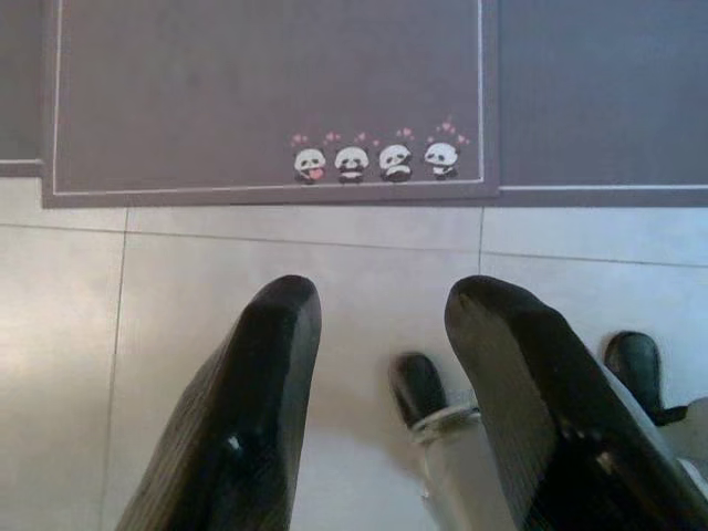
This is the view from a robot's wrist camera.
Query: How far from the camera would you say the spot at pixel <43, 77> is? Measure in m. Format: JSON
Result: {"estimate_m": 0.761}
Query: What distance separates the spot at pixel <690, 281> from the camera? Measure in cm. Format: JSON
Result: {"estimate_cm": 60.1}
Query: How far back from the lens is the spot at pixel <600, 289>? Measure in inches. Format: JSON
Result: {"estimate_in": 24.2}
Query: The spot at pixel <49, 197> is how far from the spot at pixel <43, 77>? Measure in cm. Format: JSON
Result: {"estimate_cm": 20.6}
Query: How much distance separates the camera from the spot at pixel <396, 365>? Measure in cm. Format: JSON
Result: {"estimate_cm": 64.2}
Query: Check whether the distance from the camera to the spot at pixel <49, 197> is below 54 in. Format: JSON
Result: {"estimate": true}
